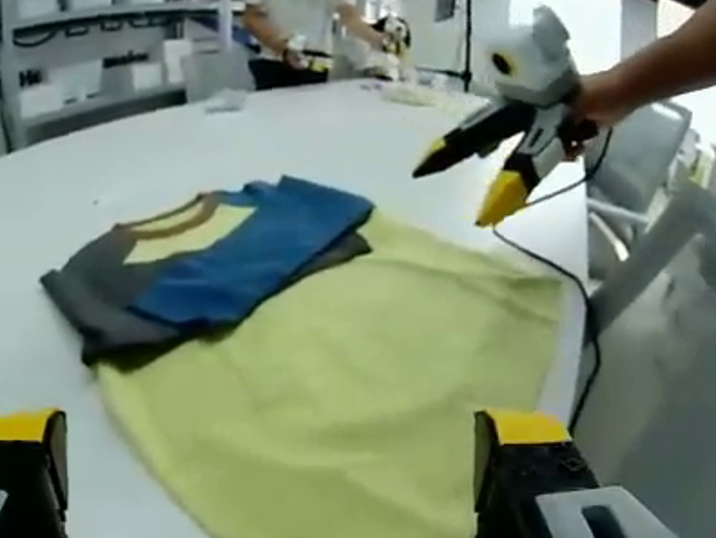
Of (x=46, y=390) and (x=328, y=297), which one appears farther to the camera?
(x=328, y=297)

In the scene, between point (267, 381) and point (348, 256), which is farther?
point (348, 256)

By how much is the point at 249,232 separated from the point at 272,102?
91.5 centimetres

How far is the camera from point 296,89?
1431 mm

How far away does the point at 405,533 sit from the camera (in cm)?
16.4

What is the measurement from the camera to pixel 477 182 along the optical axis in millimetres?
613

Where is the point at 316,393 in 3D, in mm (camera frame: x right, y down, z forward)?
(-24, 80, 236)

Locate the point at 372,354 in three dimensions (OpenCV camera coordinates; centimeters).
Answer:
(1.2, 6.1, 27.3)

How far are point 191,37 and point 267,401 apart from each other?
323.8cm

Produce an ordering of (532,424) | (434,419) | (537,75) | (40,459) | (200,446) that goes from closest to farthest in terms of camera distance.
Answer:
(40,459)
(532,424)
(200,446)
(434,419)
(537,75)

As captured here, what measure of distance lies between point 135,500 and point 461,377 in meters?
0.221

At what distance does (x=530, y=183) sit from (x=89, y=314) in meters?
0.349

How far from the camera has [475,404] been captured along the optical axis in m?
0.241

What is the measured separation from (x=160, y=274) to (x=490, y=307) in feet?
0.979

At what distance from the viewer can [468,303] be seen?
1.094 ft

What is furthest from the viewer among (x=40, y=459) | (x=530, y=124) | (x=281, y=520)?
(x=530, y=124)

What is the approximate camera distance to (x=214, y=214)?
0.424 m

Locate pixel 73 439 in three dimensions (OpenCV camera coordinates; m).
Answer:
(-0.165, 0.109, 0.169)

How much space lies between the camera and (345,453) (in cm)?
20.2

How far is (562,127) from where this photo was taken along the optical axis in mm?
262

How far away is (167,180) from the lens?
51.9 centimetres

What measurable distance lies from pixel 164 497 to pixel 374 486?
11.2 centimetres

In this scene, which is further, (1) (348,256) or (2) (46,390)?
(1) (348,256)
